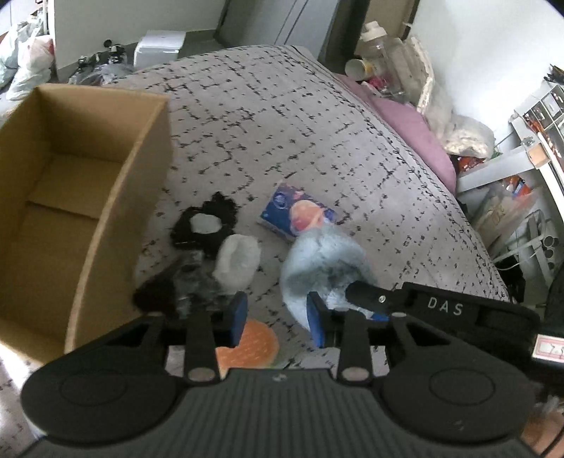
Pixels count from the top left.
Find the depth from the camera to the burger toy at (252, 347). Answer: ~18 centimetres.
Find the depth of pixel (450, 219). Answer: ~38 centimetres.
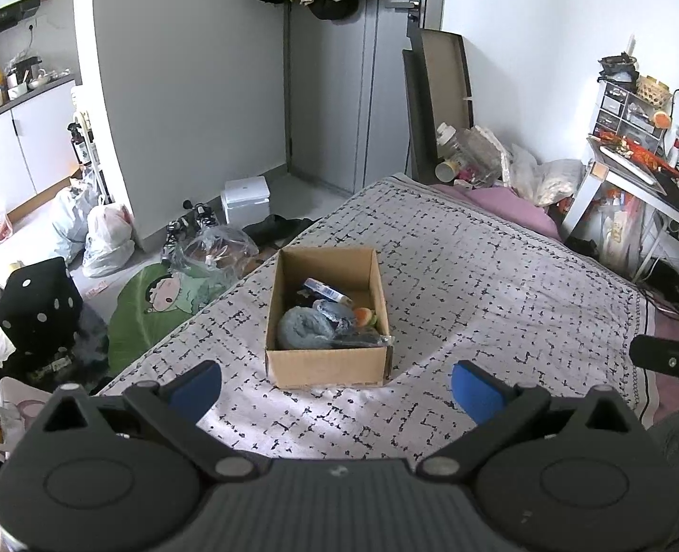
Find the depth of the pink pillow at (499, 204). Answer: ~86 centimetres.
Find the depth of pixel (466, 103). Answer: ~113 centimetres.
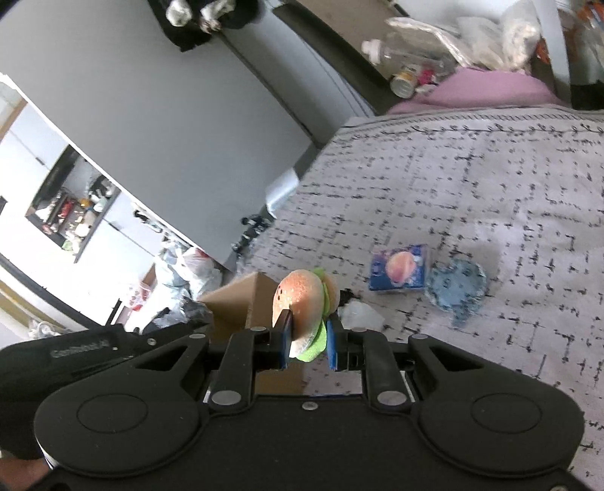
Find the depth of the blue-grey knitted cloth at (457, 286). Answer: ~25 centimetres.
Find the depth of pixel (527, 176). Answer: ~26 centimetres.
